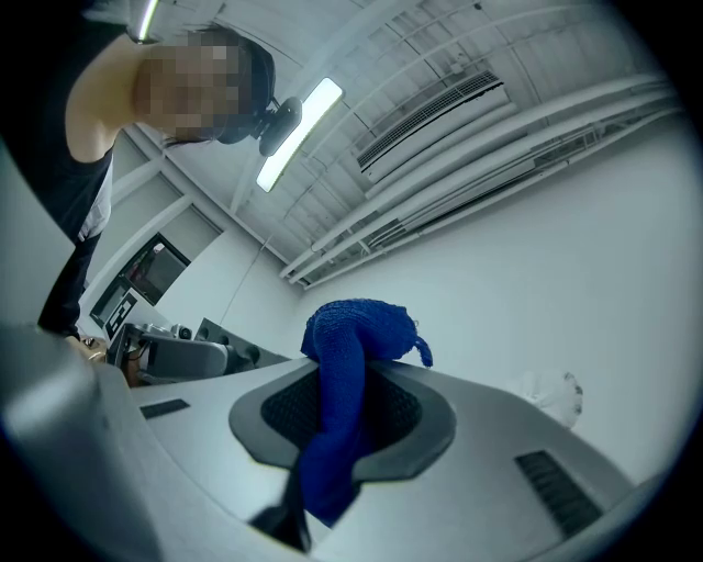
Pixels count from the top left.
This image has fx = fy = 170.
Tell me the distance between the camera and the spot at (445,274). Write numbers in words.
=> One hundred centimetres.
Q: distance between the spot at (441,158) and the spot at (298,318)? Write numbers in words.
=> Two hundred thirty-three centimetres.
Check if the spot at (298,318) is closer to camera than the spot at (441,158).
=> No.
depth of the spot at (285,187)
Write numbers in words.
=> One hundred seventy-five centimetres.
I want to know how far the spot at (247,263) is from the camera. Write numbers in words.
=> Two hundred sixteen centimetres.
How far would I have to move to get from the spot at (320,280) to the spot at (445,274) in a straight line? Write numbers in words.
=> One hundred sixty-six centimetres.
